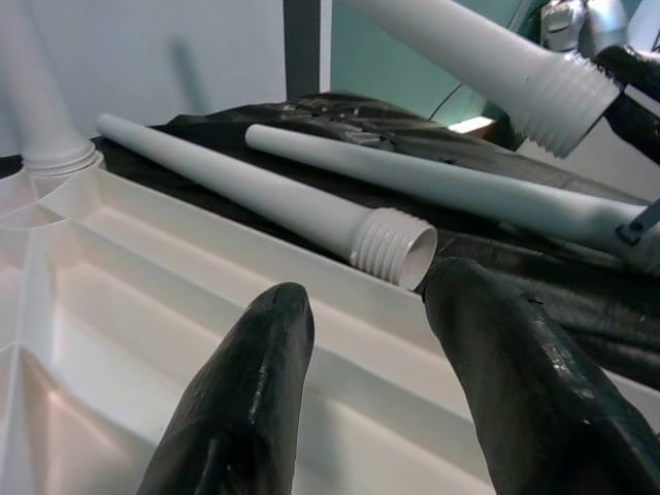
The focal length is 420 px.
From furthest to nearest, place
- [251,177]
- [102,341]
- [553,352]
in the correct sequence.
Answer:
[251,177] → [102,341] → [553,352]

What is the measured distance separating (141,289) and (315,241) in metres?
0.103

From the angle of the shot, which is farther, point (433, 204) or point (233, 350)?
point (433, 204)

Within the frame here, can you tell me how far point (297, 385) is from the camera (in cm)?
7.8

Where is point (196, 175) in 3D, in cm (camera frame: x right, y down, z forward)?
(-10.2, -5.4, 31.0)

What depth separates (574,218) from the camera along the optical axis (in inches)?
10.52

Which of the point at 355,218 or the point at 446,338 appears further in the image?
the point at 355,218

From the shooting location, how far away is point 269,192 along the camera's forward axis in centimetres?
27.3

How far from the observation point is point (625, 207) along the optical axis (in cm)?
25.8

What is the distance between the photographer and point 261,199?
0.276m

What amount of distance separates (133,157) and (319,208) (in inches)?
8.46

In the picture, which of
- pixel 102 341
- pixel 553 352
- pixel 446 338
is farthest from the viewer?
pixel 102 341

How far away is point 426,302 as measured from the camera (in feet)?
0.336

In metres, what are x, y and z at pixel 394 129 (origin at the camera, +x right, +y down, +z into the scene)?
(0.063, -0.125, 0.440)

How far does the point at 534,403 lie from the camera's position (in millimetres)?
60

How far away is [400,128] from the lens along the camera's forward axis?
1.459 feet

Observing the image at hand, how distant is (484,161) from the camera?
0.375m

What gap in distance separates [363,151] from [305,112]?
165 mm

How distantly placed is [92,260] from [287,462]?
0.237m

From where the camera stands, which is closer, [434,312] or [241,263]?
[434,312]

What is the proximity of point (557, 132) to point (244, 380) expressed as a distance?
18.6cm

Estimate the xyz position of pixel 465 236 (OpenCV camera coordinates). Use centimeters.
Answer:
(9.3, -0.8, 29.7)
